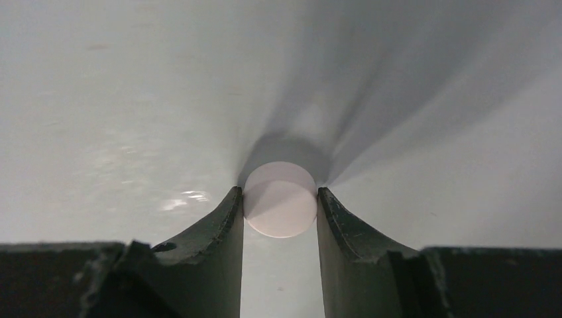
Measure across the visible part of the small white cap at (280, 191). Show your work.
Real span ~ 3.8 cm
Opposite edges: (280, 161), (280, 237)
Span in pixels = 237 - 161 = 76 px
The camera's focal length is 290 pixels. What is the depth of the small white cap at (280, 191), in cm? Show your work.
Distance from the camera = focal length * real span / span in pixels = 290 * 3.8 / 76 = 14.5 cm
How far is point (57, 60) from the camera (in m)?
0.109
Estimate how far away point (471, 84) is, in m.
0.126
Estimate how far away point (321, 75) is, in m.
0.120
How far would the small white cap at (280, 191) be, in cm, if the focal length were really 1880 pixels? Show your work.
Distance from the camera = focal length * real span / span in pixels = 1880 * 3.8 / 76 = 94.0 cm
